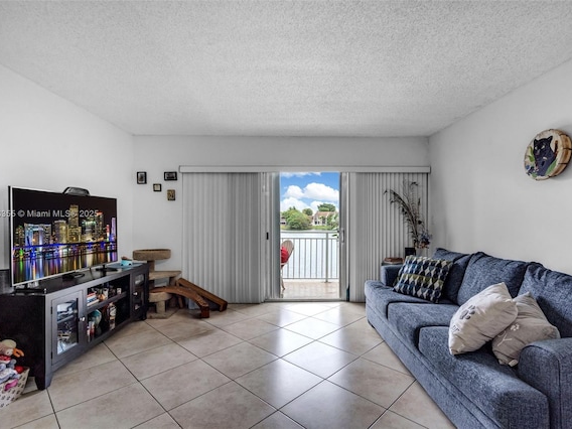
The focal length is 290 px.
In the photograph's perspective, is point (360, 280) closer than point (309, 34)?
No

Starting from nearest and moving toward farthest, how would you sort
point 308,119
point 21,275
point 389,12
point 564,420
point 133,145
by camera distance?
point 564,420, point 389,12, point 21,275, point 308,119, point 133,145

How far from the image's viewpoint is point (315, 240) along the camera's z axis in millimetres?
5516

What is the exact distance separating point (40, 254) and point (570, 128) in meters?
4.15

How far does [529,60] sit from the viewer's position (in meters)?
2.06

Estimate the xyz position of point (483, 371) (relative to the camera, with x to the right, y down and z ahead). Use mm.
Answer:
(1040, 823, 1476)

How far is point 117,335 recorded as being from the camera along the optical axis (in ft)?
9.96

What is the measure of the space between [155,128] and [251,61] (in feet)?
7.30

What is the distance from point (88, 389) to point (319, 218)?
4.05 meters

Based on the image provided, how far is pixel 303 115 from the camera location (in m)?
3.27

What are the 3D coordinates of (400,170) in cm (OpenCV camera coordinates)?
(166, -64, 411)

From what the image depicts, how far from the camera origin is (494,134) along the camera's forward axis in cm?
279

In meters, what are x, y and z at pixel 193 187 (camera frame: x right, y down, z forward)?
(-1.32, -0.38, 4.13)

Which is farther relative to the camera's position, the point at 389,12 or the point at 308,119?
the point at 308,119

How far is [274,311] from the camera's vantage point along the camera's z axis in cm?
379

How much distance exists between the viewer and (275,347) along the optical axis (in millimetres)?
2747

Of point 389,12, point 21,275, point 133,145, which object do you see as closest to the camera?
point 389,12

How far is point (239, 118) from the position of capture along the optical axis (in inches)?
133

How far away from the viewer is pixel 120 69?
7.51 feet

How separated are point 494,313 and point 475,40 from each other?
5.67 feet

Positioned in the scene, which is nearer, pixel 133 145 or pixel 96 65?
pixel 96 65

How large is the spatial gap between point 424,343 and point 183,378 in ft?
5.99

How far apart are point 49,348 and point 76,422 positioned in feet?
2.20
